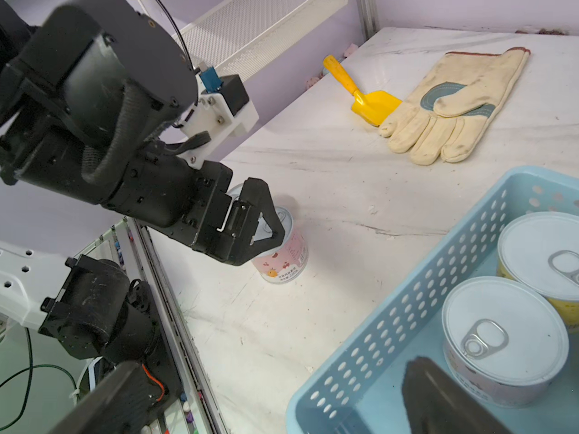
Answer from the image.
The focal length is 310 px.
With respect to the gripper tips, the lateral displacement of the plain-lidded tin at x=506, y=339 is 17 cm to the right.
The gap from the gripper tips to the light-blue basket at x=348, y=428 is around 24 cm.
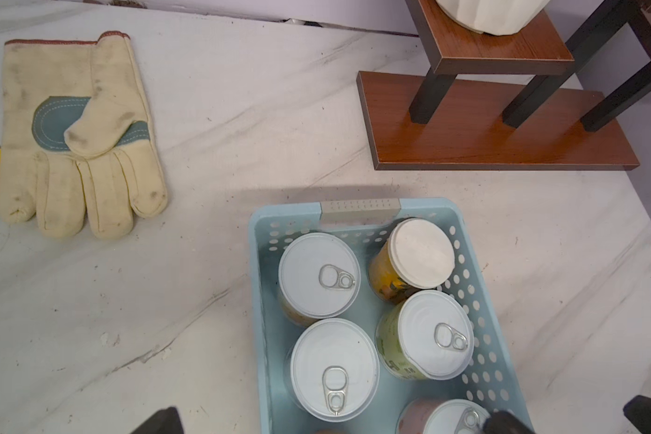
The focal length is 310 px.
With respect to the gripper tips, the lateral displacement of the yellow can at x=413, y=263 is 7 cm to the right.
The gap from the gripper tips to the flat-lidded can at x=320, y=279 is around 19 cm.
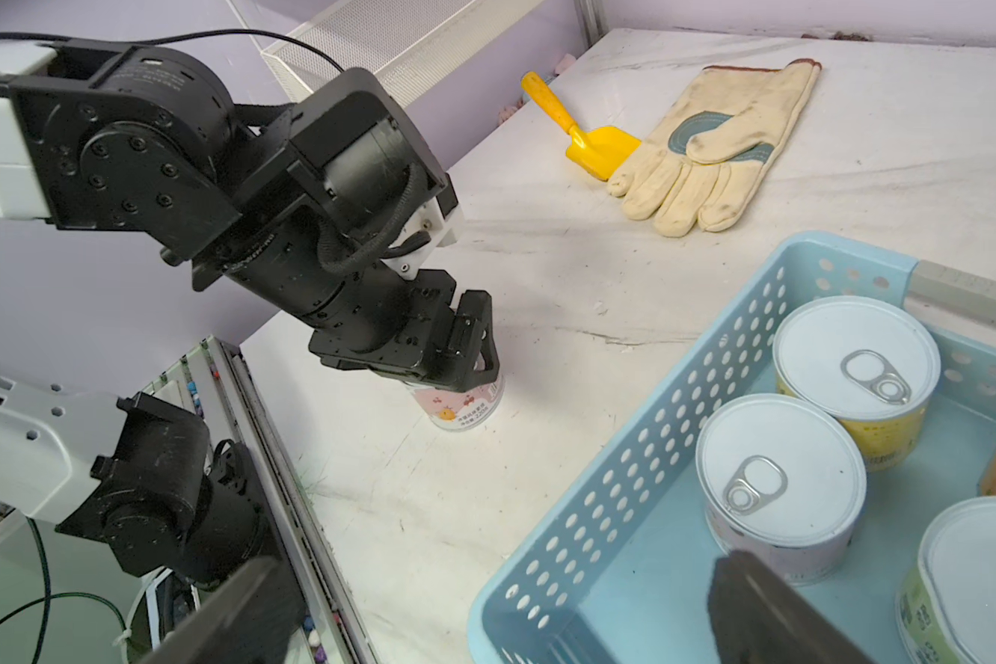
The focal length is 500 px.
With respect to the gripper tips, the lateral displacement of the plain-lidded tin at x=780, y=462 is 14 cm to the right.
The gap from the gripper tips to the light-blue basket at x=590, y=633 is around 24 cm.
